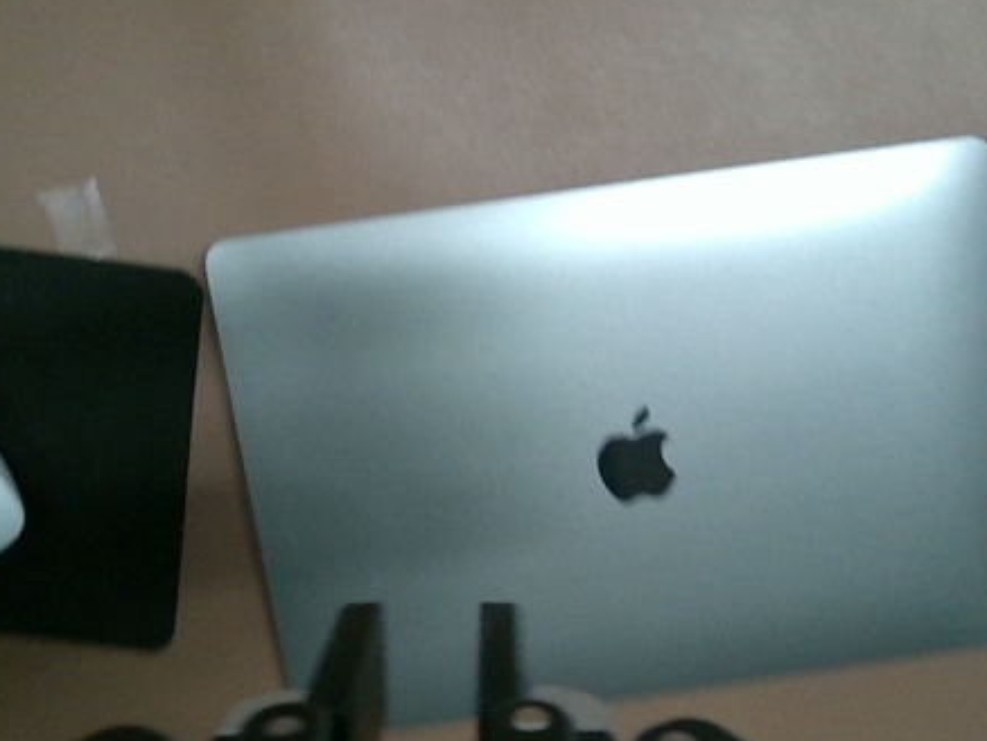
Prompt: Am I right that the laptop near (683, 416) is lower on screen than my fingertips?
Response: no

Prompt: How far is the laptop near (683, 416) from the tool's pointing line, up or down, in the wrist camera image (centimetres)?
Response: up: 1.0

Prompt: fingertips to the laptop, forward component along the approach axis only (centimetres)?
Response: 18.2

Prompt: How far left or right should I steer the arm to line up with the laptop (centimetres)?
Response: right: 8.8

